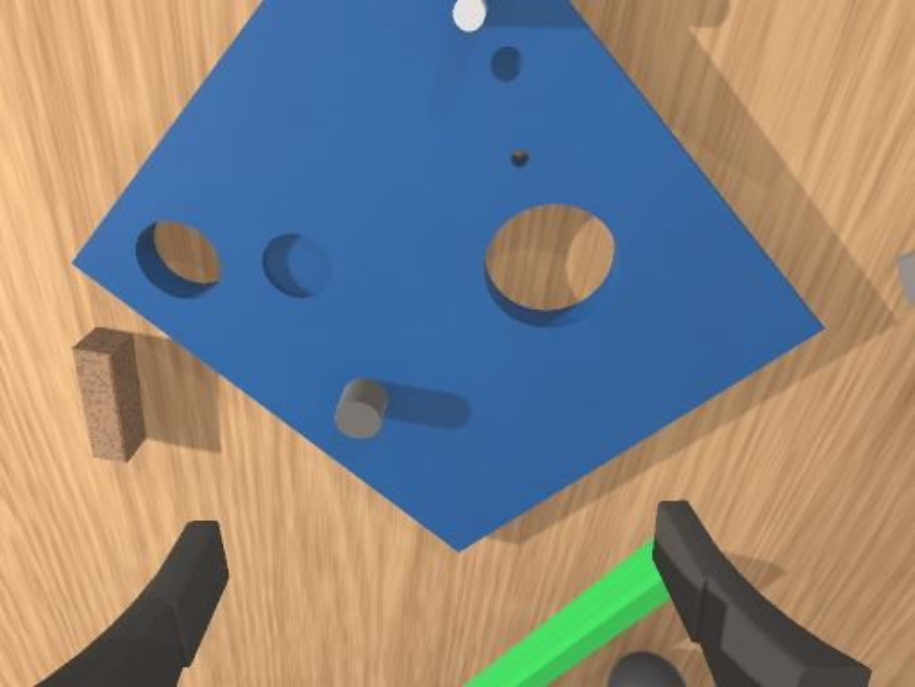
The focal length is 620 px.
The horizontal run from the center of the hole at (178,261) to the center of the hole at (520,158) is 127mm.
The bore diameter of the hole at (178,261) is 31mm.
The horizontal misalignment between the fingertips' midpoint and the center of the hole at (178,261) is 106mm.
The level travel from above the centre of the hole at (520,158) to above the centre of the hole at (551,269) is 40mm.
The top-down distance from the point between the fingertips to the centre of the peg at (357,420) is 53mm.
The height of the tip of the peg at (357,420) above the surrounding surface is 15mm.
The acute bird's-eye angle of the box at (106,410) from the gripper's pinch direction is 79 degrees.
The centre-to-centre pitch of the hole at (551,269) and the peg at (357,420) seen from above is 91mm.
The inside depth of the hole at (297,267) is 4mm.
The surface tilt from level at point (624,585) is 90 degrees.
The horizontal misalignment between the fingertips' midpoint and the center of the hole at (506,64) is 89mm.
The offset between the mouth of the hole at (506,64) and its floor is 4mm.
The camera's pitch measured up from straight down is 32 degrees.
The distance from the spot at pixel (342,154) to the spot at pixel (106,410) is 151mm.
